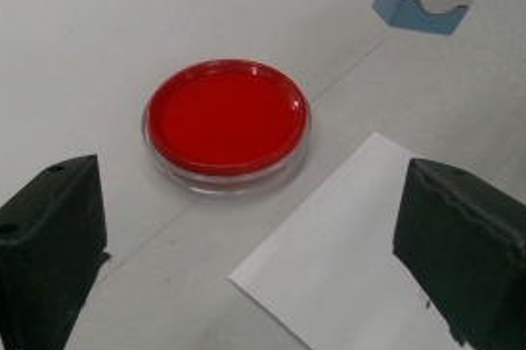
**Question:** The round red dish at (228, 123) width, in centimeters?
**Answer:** Best guess: 7.5 cm.

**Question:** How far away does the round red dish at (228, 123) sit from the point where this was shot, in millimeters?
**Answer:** It's roughly 195 mm from the lens.

